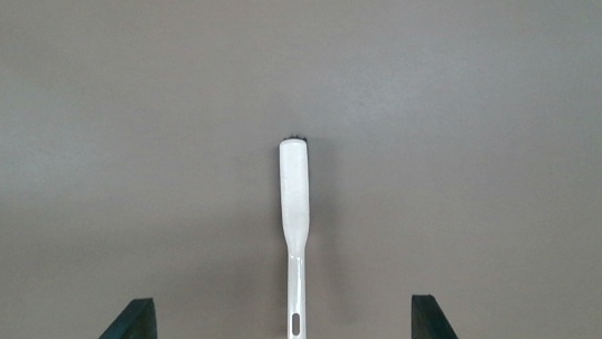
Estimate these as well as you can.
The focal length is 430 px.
<question>In a straight line, how far is the handle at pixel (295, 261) from the fingertips? Use a full sentence.</question>
<answer>The gap between the jaw tips and the handle is about 422 mm.</answer>
